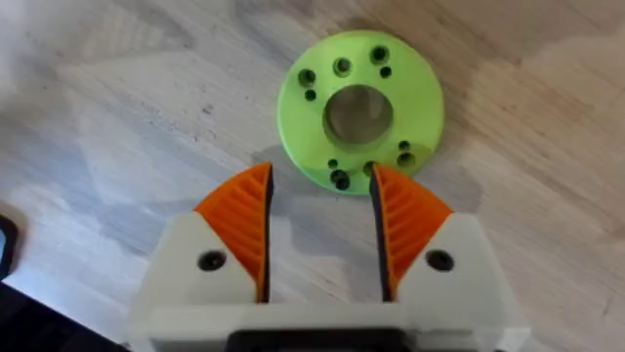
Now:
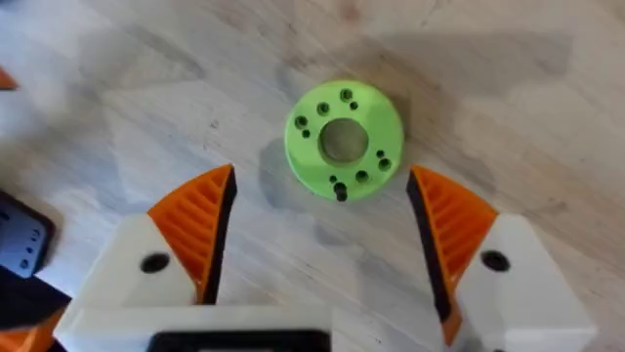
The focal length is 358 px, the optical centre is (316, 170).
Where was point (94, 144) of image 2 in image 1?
[55, 132]
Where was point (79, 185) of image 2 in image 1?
[42, 182]
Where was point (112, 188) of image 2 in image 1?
[83, 186]
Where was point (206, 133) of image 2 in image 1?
[197, 120]
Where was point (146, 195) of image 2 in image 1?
[126, 194]
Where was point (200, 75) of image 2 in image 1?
[187, 44]
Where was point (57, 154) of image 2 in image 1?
[10, 145]
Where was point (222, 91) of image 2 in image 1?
[216, 66]
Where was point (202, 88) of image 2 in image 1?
[190, 61]
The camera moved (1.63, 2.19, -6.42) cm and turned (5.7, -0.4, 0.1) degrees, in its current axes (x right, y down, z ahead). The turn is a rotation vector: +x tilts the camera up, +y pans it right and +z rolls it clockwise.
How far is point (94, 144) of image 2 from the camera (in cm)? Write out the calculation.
Match in image 1: (55, 132)
Lens distortion: small
With the camera's turn undone = (55, 132) rotated by (-5.7, 0.4, -0.1) degrees = (60, 168)
Shift in x = 60 − 94 = -34 px
Pixels from centre = 60 − 316 = -256 px
Depth = (focal length × move right − pixels from centre × move ahead) / shift = (358 × 1.63 − (-256) × (-6.42)) / (-34) = (583.54 − 1643.52) / (-34) = -1059.98 / (-34) = 31.2 cm
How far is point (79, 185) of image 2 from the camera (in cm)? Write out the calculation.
Match in image 1: (42, 182)
Lens distortion: small
With the camera's turn undone = (42, 182) rotated by (-5.7, 0.4, -0.1) degrees = (44, 218)
Shift in x = 44 − 79 = -35 px
Pixels from centre = 44 − 316 = -272 px
Depth = (focal length × move right − pixels from centre × move ahead) / shift = (358 × 1.63 − (-272) × (-6.42)) / (-35) = (583.54 − 1746.24) / (-35) = -1162.7 / (-35) = 33.2 cm
